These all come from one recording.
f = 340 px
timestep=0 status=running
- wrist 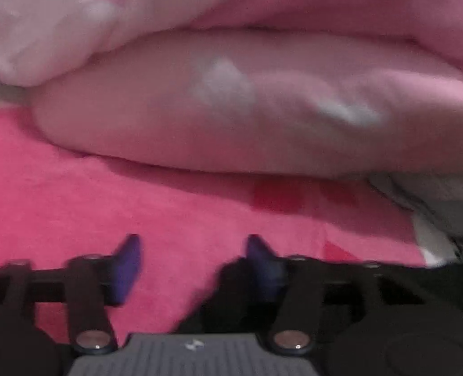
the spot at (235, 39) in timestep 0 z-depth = 17.6 cm
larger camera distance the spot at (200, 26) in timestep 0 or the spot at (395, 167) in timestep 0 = the spot at (395, 167) in timestep 0
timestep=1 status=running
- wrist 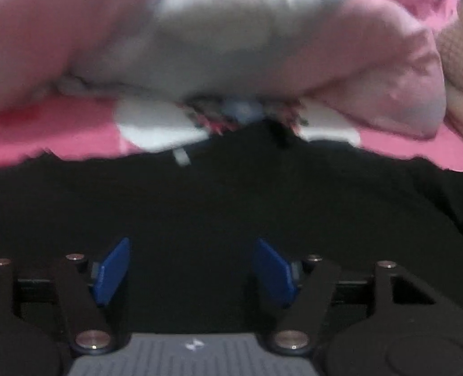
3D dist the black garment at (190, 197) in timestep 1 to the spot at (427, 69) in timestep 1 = 29.8 cm
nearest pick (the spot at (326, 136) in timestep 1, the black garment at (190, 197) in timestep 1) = the black garment at (190, 197) in timestep 1
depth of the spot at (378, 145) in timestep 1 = 32.4 cm
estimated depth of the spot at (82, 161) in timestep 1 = 22.6 cm
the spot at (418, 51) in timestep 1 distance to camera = 29.5 cm
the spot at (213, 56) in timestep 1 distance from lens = 25.8 cm
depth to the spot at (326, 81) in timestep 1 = 32.8 cm
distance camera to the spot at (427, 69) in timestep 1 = 31.1 cm
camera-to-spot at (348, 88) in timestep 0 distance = 18.7 cm
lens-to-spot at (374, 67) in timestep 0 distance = 18.4 cm
